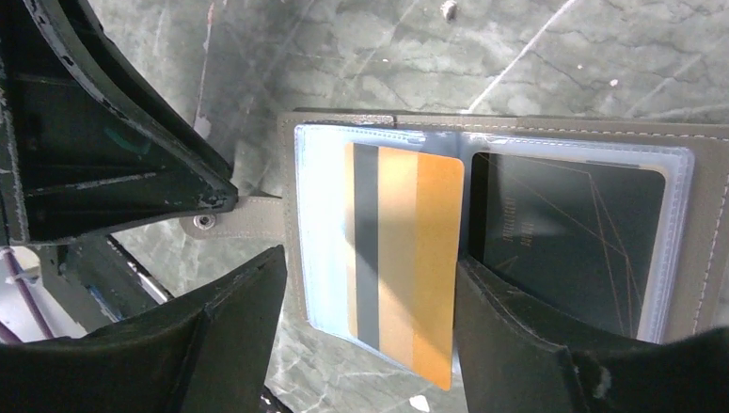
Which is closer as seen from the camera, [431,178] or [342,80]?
[431,178]

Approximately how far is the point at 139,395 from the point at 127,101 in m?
0.12

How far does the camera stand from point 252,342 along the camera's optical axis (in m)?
0.11

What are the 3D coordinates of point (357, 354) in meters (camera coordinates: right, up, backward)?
(-0.003, -0.071, -0.196)

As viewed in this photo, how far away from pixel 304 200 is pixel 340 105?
1.63 inches

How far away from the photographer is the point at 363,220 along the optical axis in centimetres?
15.0

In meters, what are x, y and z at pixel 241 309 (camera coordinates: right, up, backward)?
(-0.031, -0.026, -0.105)

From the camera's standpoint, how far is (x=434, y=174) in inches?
4.95

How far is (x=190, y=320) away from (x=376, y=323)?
90mm

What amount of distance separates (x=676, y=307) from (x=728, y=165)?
40 millimetres

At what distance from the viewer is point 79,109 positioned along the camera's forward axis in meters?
0.14

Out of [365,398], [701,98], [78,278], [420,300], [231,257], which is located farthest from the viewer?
[78,278]

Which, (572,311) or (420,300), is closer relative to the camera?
(572,311)

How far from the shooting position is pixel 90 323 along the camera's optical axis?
14.50 inches

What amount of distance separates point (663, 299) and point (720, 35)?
0.07 m

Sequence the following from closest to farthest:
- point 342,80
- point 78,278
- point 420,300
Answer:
point 420,300, point 342,80, point 78,278

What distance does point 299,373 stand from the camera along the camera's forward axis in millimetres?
225

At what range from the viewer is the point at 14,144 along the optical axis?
0.416ft

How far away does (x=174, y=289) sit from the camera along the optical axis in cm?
28.1

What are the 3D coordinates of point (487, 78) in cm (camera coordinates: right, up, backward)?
(4.0, 4.2, -13.2)

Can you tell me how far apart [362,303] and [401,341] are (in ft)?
0.07

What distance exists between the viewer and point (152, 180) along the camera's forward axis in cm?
16.7

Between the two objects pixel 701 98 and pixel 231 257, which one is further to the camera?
pixel 231 257
